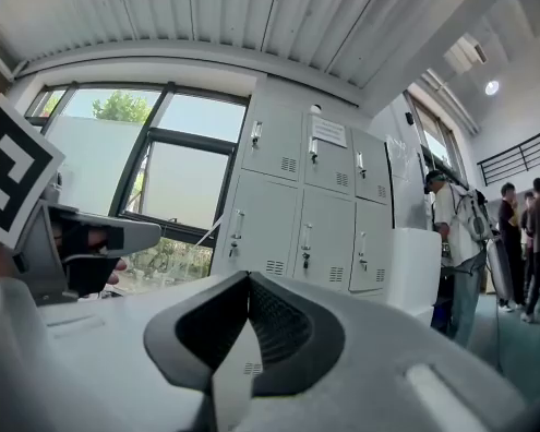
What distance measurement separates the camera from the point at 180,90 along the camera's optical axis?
132.4 centimetres

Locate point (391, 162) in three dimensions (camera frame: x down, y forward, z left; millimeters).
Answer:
(-328, 940, -808)

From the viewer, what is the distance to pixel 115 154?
114.4 cm

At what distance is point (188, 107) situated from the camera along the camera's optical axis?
1388 mm

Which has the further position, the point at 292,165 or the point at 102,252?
the point at 292,165

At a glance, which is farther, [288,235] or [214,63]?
[214,63]

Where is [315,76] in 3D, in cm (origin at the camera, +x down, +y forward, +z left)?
(-137.8, 130.9, -50.7)

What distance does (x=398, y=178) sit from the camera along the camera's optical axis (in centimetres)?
94.4

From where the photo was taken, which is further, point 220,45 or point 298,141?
point 220,45

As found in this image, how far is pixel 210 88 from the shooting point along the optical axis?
138.4 centimetres

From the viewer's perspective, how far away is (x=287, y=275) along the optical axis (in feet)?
2.11

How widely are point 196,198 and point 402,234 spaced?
5.019ft

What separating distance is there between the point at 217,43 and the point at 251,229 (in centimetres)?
182.7

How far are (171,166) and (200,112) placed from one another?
66.0 centimetres

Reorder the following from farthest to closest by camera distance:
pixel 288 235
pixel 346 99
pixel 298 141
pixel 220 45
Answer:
pixel 346 99, pixel 220 45, pixel 298 141, pixel 288 235

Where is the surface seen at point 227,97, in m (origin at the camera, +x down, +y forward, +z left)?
(-1.269, 1.459, 0.439)

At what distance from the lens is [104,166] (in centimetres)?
110.9

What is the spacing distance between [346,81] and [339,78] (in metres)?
0.09

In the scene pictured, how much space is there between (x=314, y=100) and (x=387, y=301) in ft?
5.73

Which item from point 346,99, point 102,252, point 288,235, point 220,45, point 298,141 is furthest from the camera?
point 346,99

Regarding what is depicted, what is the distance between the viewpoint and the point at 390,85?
111.7cm

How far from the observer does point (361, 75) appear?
4.255ft

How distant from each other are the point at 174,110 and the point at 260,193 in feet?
5.11
